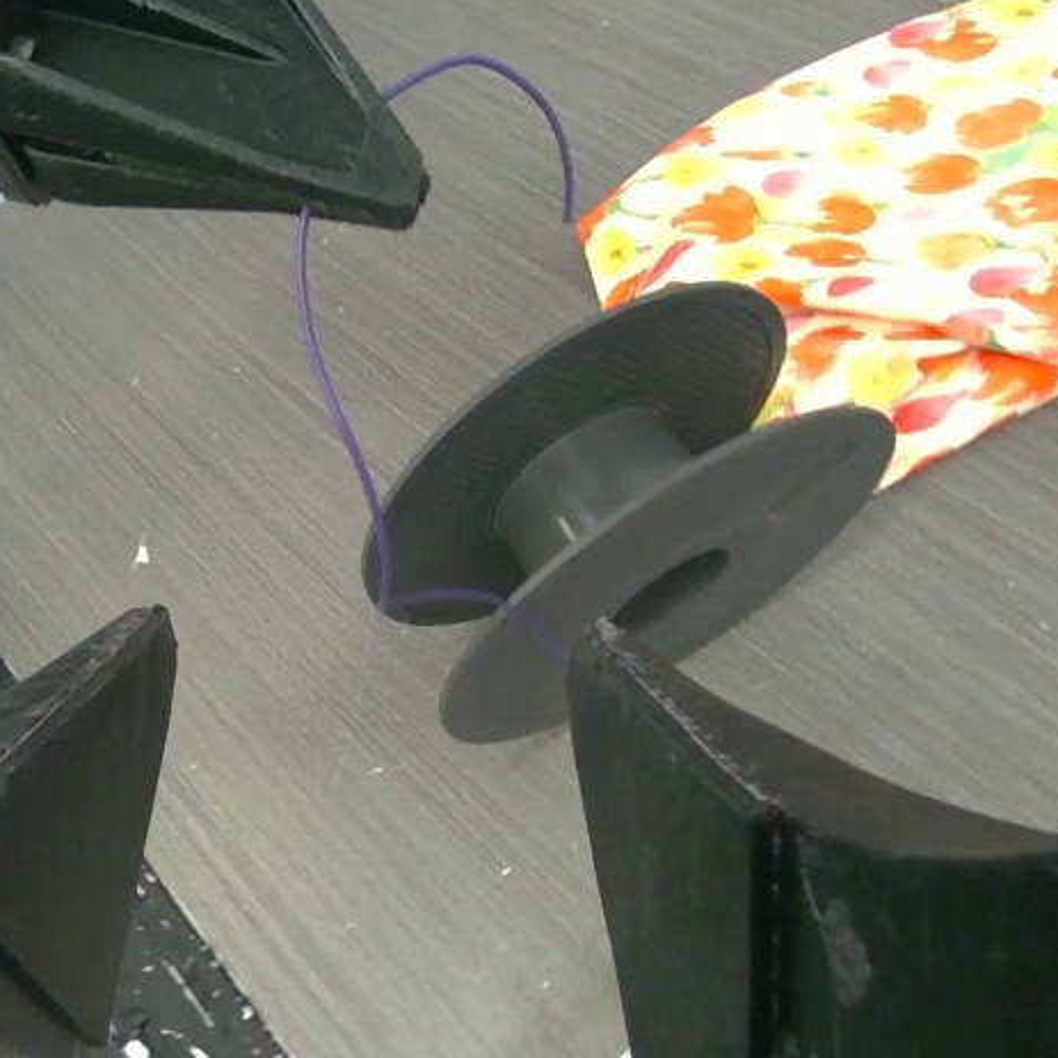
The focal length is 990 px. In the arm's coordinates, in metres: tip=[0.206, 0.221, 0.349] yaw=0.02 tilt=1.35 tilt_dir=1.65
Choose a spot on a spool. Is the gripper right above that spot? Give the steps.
Spool: at (556, 510)
Going straight down, the gripper lands at: (571, 892)
Offset right in the image ≈ 0.017 m
Offset up in the image ≈ 0.120 m
Image right, in the arm's axes = (cos(yaw), sin(yaw)) = (cos(0.02), sin(0.02)) = (1.000, 0.020)
Image up, in the arm's axes = (-sin(yaw), cos(yaw)) = (-0.020, 1.000)
Move = offset right × image right + offset up × image up = 0.017 × (1.000, 0.020) + 0.120 × (-0.020, 1.000) = (0.015, 0.120) m
New position = tip + move = (0.206, 0.221) + (0.015, 0.120) = (0.221, 0.341) m
Length of the move = √(0.015² + 0.120²) = 0.121 m
Lined up (within 0.02 m)? 0.121 ≥ 0.02, so no
